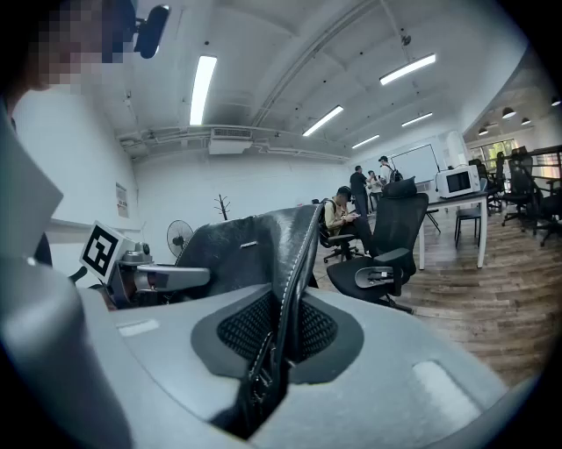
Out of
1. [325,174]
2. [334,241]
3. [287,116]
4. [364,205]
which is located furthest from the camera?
[325,174]

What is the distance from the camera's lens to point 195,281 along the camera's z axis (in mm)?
147

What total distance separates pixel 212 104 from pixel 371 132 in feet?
17.06

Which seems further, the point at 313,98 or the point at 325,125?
the point at 325,125

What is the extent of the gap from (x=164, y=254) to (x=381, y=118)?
7.33 metres

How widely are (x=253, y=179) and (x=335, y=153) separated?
3453 mm

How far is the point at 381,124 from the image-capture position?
3.46 m

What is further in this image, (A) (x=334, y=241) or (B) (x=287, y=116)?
(B) (x=287, y=116)

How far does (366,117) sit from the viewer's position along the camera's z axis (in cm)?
332.3

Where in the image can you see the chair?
(386, 255)

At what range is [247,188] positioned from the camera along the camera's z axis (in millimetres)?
3203

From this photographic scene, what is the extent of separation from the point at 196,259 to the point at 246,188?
323.8cm

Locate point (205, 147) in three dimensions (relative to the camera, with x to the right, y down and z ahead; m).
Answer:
(-1.804, -1.700, 2.611)

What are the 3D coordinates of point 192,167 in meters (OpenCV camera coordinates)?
(-2.035, -1.215, 2.557)

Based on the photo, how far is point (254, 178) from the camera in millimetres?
3315

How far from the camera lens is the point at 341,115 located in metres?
3.25

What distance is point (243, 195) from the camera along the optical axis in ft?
10.33

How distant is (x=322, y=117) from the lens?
92.30 inches
